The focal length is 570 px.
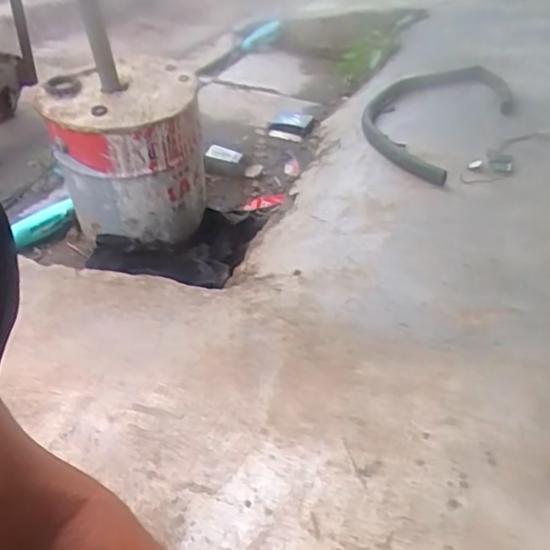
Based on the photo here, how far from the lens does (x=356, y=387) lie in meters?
0.68

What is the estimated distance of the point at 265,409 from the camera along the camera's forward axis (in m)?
0.66

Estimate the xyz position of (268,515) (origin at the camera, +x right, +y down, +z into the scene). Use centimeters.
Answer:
(-0.7, 23.3, 55.4)

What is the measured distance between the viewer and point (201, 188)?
116.7cm

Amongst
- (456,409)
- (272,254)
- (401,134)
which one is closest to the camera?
(456,409)

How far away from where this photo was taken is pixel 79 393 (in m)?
0.74

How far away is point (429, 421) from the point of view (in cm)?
63.3

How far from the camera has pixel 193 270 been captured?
43.68 inches

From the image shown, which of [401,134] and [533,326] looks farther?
[401,134]

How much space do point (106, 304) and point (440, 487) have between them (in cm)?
58.1

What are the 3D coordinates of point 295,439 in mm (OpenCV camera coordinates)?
(23, 179, 621)

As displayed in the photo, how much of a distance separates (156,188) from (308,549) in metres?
0.74

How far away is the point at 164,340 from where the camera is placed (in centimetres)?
80.9

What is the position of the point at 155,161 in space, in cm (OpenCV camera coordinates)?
(-21.8, -20.8, 104.4)

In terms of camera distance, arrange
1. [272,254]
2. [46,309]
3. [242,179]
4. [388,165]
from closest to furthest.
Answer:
[46,309], [272,254], [388,165], [242,179]

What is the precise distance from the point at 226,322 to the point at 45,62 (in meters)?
2.02

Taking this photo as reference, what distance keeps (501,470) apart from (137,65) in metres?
1.01

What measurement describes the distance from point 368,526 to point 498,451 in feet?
0.56

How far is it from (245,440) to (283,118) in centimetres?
155.2

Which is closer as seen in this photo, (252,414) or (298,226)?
(252,414)

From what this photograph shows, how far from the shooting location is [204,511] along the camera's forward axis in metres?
0.57

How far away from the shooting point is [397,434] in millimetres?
620

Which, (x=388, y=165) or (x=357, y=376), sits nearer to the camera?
(x=357, y=376)
